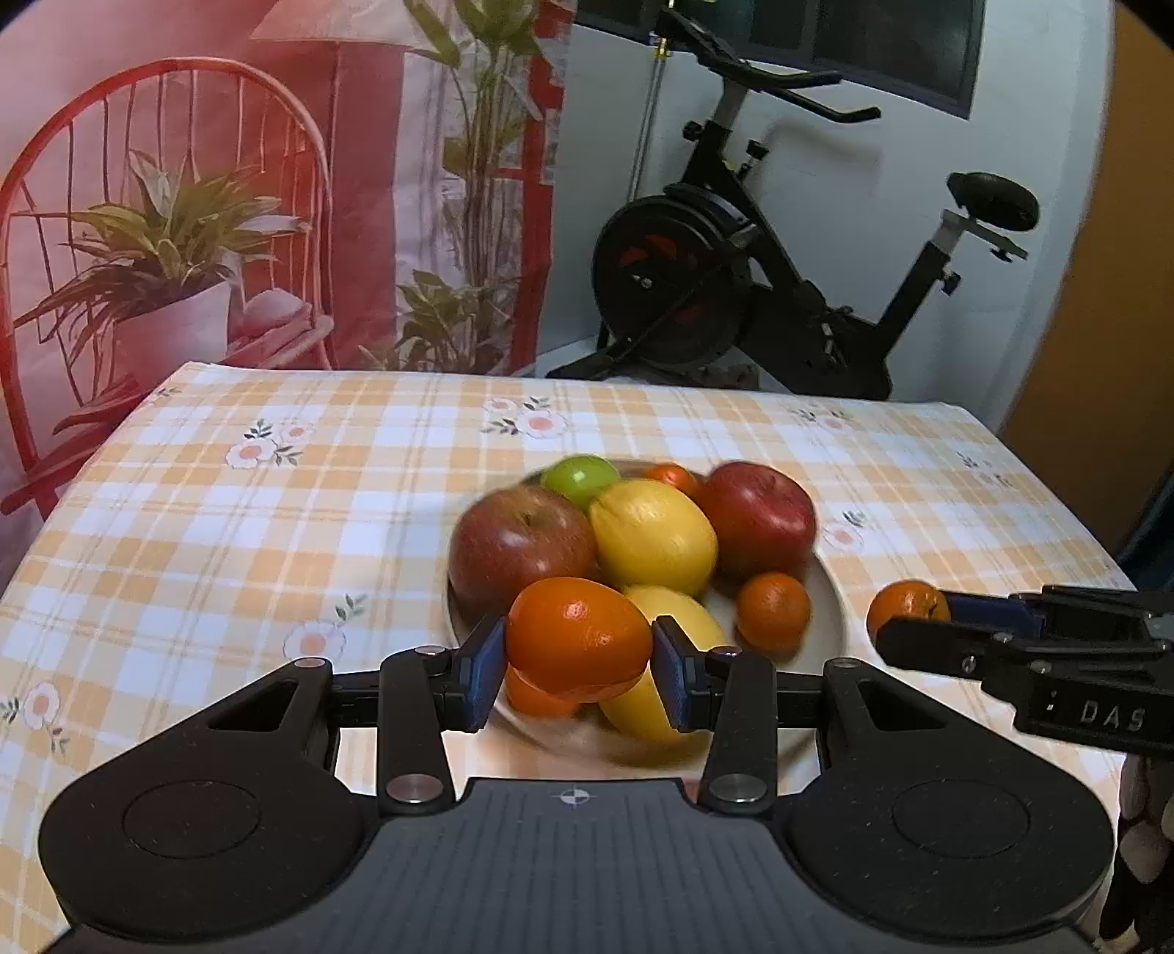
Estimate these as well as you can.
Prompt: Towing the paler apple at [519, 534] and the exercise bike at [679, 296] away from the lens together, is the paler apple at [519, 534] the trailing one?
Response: yes

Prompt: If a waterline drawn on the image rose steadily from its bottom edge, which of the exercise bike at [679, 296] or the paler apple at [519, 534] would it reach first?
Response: the paler apple

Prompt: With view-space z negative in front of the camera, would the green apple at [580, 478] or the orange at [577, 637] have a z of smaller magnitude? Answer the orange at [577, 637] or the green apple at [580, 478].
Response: the orange

